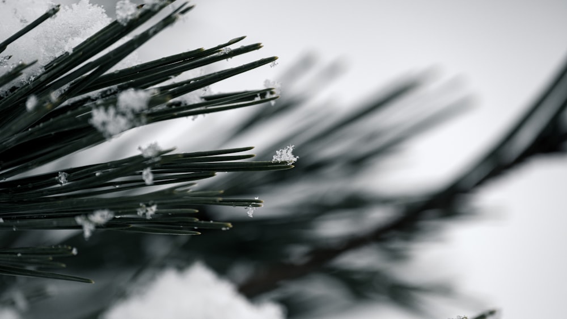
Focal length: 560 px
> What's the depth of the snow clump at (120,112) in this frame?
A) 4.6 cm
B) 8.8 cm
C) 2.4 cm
B
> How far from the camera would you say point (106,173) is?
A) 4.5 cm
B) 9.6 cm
B
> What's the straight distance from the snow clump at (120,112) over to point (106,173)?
1.3 cm.
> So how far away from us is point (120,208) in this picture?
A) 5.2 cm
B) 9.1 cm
B
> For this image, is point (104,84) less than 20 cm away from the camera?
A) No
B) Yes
B
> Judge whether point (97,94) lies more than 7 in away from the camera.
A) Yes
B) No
B
